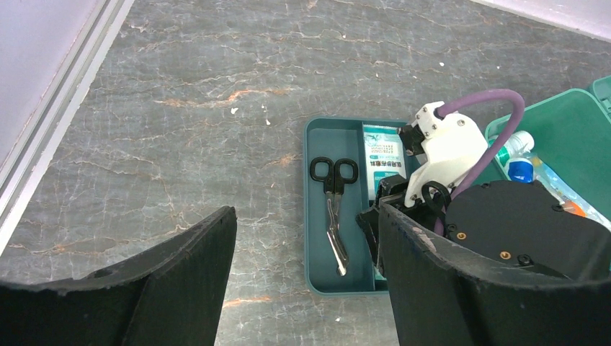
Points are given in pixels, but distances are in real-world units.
[request] Estimate the distance that separates pixel (478, 224) and pixel (509, 191). No need to be exact.
[reply] 3 cm
[request] Which one is closer up, pixel (509, 191) or pixel (99, 24)?
[reply] Pixel (509, 191)
[request] What's the depth of pixel (478, 224) in this frame? No need to be exact.
[reply] 16 cm
[request] How far do you reckon pixel (171, 60) is from pixel (213, 275)? No need to be exact.
[reply] 39 cm
